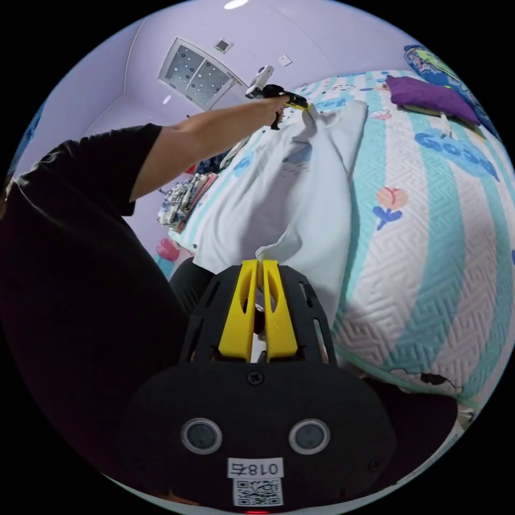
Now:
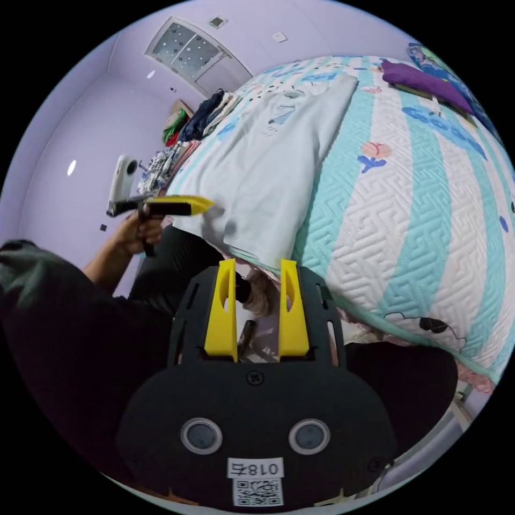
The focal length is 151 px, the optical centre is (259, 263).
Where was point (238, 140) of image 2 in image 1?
[254, 180]
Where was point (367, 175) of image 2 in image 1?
[382, 233]
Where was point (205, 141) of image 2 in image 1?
[222, 175]
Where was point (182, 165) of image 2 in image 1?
[200, 199]
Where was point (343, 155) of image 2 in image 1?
[359, 206]
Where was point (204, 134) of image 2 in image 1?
[221, 168]
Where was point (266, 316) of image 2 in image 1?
hidden
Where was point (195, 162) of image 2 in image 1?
[213, 198]
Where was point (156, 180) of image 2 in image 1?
[176, 213]
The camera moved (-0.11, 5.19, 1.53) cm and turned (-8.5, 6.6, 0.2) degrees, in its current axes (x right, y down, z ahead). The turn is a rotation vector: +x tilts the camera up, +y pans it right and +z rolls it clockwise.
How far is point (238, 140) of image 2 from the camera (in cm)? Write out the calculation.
Match in image 1: (254, 180)
Lens distortion: too large to triangulate
Depth by eye: about 36.2 cm
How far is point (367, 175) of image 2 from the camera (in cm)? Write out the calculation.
Match in image 1: (382, 233)
Lens distortion: too large to triangulate
Depth by eye: about 15.1 cm
